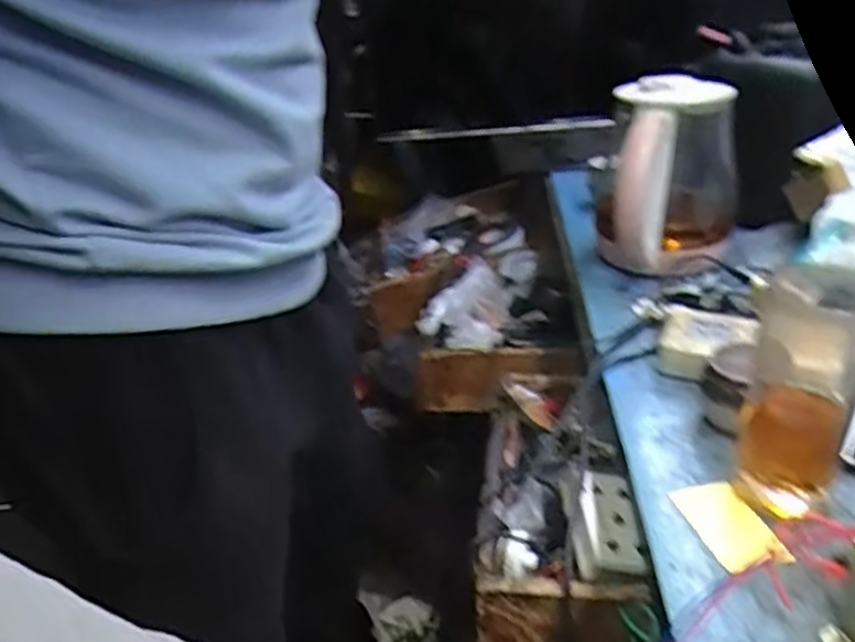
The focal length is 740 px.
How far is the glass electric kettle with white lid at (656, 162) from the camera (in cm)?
78.4
